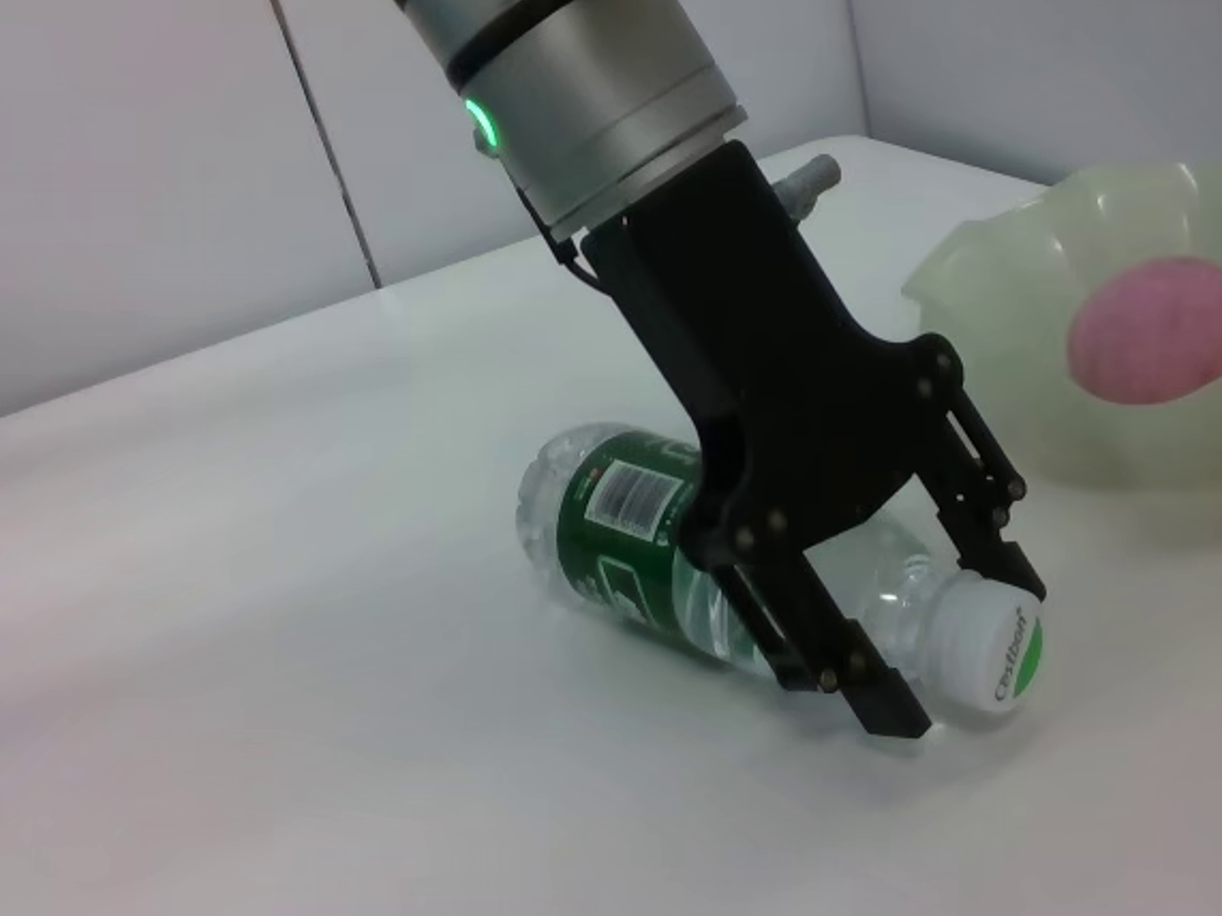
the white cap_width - 2.8 centimetres.
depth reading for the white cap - 32.3 centimetres.
